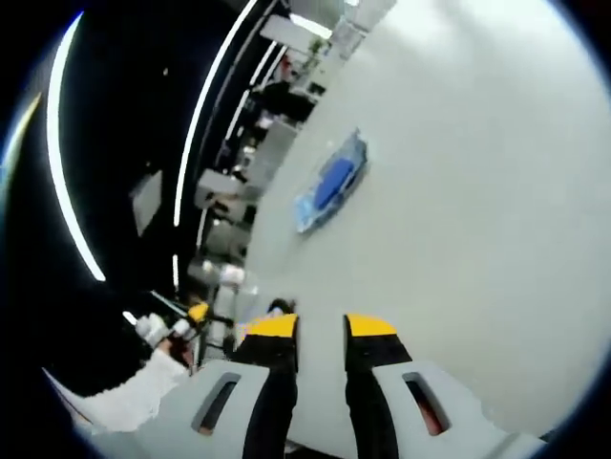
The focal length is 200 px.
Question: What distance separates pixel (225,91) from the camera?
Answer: 157.2 inches

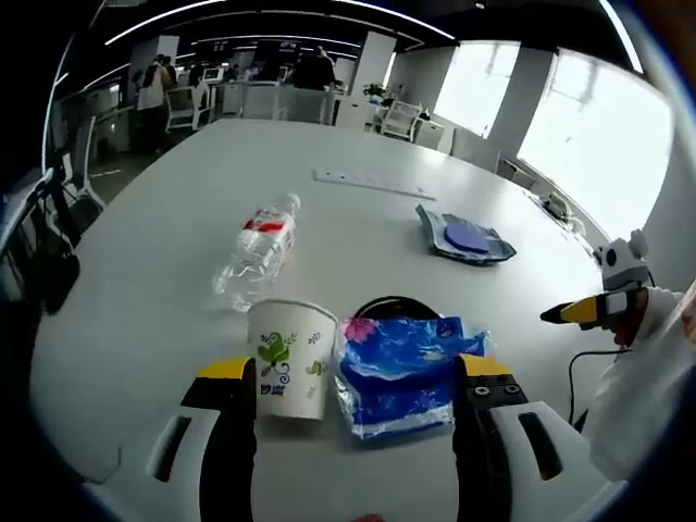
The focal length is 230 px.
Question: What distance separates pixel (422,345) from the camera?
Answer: 7.7 inches

